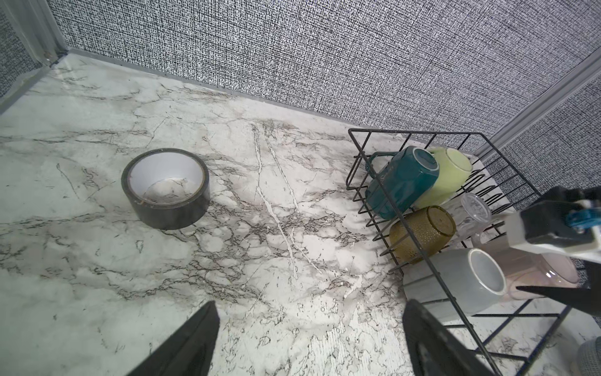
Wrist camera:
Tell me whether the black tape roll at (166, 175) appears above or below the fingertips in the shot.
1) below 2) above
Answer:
2) above
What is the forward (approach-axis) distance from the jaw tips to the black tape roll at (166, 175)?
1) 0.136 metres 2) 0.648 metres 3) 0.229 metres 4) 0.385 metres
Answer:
3) 0.229 metres
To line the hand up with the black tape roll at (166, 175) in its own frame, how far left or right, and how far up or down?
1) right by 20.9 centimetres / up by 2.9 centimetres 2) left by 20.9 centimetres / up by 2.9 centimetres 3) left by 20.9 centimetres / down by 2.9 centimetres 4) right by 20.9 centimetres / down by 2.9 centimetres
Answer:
3) left by 20.9 centimetres / down by 2.9 centimetres
